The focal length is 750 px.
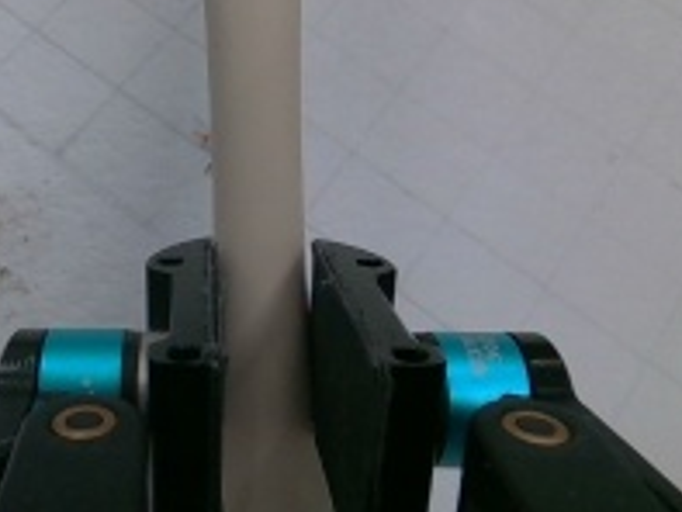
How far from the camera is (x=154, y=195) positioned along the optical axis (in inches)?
5.87

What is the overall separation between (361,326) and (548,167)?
0.100 meters

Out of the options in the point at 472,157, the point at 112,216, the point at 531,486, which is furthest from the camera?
the point at 472,157

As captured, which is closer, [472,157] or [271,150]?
[271,150]

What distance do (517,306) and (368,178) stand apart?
0.129 ft

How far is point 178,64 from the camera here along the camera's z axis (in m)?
0.160

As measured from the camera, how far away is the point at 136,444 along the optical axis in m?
0.064

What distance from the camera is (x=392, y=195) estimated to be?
0.162m

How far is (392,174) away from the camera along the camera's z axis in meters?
0.164

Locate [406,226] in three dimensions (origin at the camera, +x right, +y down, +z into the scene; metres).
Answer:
(0.013, -0.006, 0.160)

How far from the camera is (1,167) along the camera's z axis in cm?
14.3

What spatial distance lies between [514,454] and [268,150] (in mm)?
48

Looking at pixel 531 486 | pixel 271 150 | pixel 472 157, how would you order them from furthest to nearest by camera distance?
pixel 472 157 > pixel 271 150 > pixel 531 486

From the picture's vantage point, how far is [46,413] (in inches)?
2.60

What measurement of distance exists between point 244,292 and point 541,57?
11.2 cm

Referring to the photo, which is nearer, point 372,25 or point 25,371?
point 25,371

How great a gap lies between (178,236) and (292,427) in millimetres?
58

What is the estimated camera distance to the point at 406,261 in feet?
0.518

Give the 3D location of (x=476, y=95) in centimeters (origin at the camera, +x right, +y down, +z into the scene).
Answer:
(2.9, -3.5, 17.5)

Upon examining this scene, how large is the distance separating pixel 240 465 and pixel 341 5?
0.378ft

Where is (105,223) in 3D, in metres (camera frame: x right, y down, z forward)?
(-0.047, -0.007, 0.144)

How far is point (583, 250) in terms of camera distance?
0.168m

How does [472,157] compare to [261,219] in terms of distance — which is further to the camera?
[472,157]
